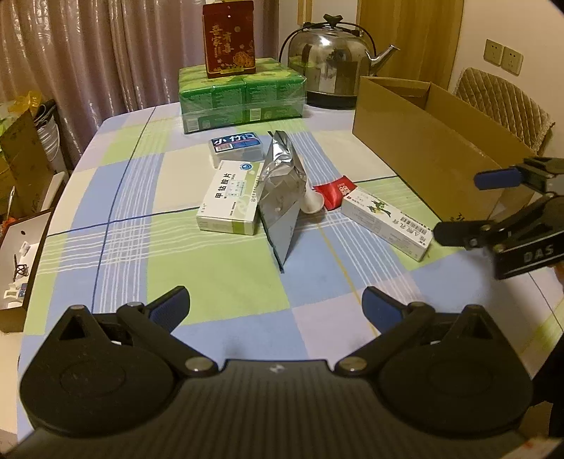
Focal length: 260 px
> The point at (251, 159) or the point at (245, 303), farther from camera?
the point at (251, 159)
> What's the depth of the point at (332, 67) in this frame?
0.516 meters
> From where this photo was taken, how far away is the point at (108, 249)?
0.268 meters
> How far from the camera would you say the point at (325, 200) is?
0.353 meters
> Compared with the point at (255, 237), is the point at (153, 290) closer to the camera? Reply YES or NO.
YES
